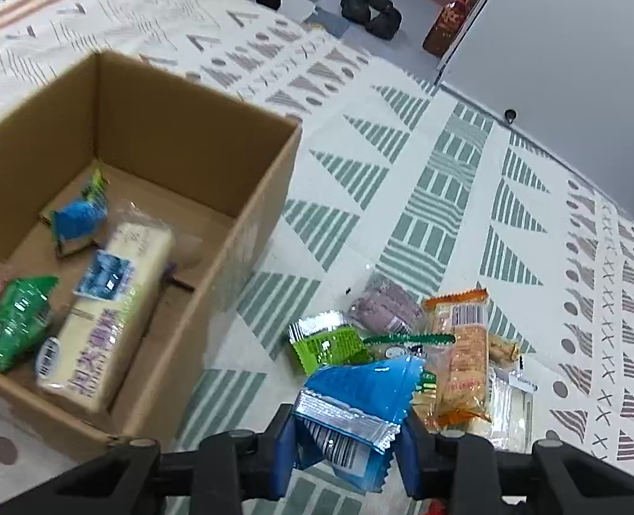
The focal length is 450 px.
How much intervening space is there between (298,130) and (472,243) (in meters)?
0.21

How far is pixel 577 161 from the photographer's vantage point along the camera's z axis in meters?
1.36

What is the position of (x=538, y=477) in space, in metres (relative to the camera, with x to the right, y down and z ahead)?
(0.046, 0.045, 0.077)

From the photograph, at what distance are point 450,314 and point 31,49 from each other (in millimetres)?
493

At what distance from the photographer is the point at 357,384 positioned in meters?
0.13

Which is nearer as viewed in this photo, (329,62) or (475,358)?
(475,358)

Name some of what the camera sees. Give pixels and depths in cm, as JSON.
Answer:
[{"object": "orange biscuit pack", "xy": [463, 363], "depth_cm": 26.1}, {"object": "blue snack packet", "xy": [351, 405], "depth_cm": 12.3}, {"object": "open cardboard box", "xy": [231, 189], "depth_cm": 28.7}, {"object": "long cream-coloured pack", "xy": [110, 314], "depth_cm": 20.5}, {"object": "lime green packet", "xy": [326, 346], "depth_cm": 24.7}]

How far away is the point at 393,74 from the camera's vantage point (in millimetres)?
527

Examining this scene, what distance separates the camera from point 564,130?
1.33 m

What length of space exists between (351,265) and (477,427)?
14.3cm

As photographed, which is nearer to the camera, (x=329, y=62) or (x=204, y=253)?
(x=204, y=253)

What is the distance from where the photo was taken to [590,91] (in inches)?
47.02

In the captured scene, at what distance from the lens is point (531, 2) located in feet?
3.69

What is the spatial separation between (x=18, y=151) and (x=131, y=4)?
394 millimetres

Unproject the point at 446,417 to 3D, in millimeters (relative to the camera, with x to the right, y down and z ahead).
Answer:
(79, 97, 253)

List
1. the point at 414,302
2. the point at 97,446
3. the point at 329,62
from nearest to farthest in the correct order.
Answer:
1. the point at 97,446
2. the point at 414,302
3. the point at 329,62

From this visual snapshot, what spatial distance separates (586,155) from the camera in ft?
4.38

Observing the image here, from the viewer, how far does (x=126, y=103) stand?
26.1 centimetres
